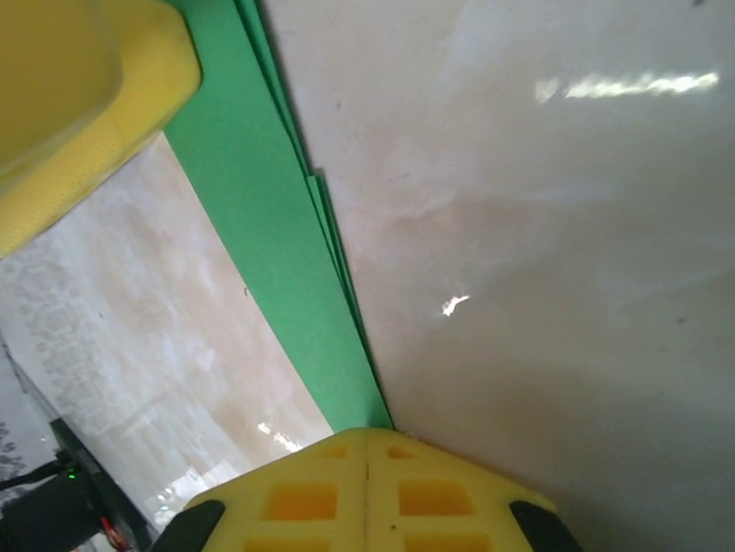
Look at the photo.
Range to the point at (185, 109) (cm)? 9.2 centimeters.
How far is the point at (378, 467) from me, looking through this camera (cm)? 7.3 centimeters.
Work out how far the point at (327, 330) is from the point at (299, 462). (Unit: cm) 2.5 centimeters.
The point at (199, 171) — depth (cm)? 9.9 centimeters.
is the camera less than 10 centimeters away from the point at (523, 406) Yes.
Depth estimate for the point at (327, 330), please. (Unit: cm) 8.9 centimeters.
